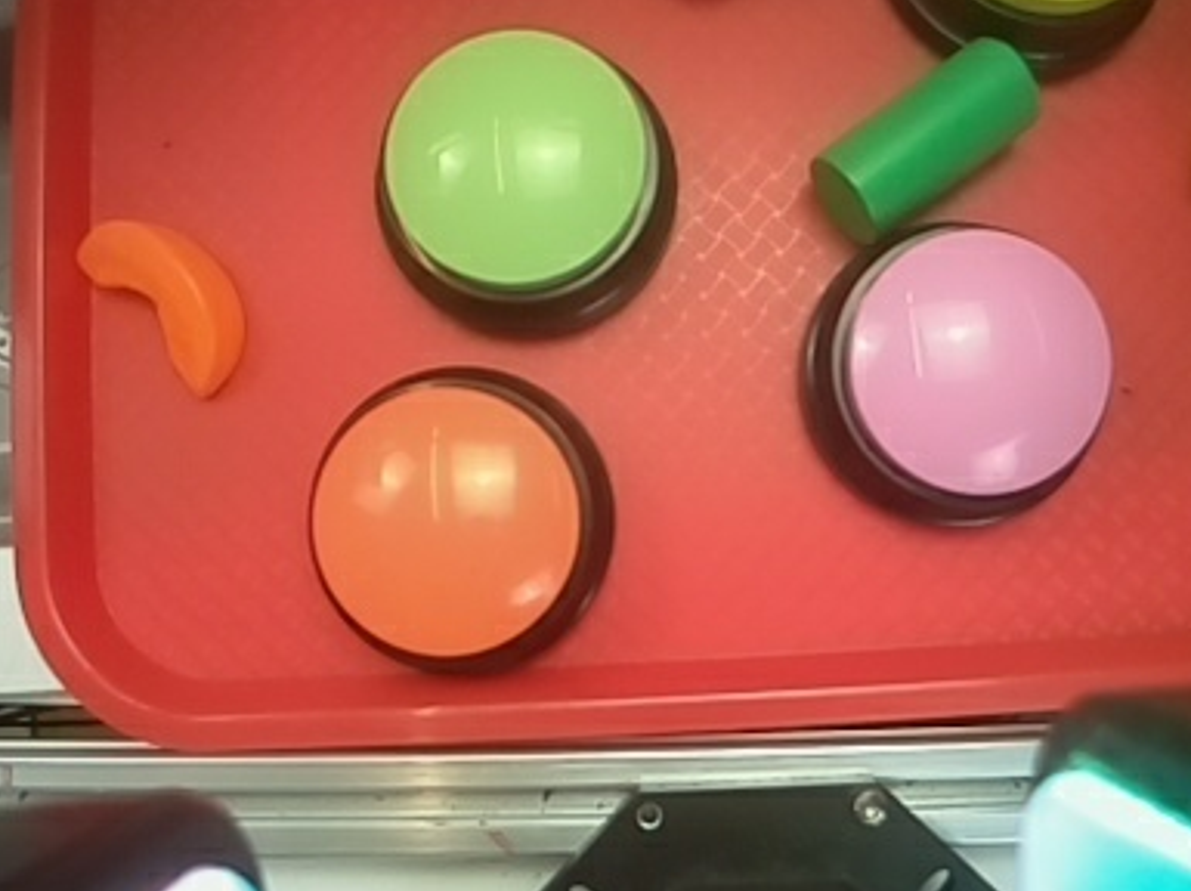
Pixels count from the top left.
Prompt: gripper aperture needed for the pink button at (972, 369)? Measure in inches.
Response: 2.9 inches

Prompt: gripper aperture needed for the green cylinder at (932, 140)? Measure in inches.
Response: 1.2 inches

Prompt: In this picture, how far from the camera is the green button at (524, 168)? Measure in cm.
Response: 27.5 centimetres

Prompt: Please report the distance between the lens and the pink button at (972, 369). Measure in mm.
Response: 274 millimetres

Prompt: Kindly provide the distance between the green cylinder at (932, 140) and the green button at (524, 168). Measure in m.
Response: 0.113 metres

